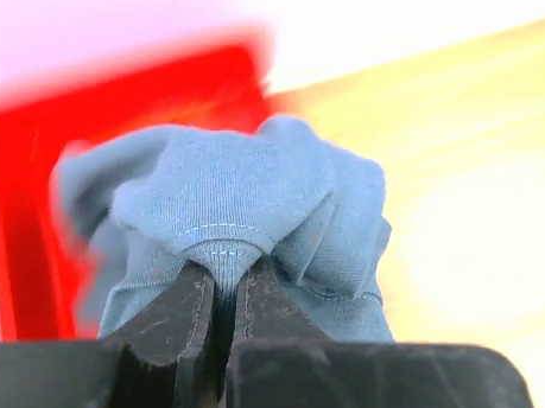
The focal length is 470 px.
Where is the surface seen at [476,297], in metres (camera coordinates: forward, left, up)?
(0.480, -0.208, -0.095)

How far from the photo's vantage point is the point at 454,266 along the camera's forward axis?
489 mm

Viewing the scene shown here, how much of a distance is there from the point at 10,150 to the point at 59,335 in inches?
8.08

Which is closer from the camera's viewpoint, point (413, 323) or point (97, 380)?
point (97, 380)

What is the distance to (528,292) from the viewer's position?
18.92 inches

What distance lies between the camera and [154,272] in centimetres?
12.4

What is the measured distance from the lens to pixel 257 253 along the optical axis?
0.393 feet

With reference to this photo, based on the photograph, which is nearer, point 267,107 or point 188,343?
point 188,343

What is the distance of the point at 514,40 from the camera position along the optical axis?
21.92 inches

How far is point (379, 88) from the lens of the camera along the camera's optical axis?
21.49 inches

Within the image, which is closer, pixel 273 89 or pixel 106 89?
pixel 106 89

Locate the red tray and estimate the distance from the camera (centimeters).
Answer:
[16, 222], 46.1 centimeters

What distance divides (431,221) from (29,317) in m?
0.417

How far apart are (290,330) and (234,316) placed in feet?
0.052

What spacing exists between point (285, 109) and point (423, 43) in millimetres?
182

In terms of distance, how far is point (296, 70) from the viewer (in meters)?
0.533

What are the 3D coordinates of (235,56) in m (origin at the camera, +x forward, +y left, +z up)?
(0.488, 0.039, 0.156)

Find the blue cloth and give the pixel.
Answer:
(248, 192)

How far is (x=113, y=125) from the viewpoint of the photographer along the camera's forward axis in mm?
524
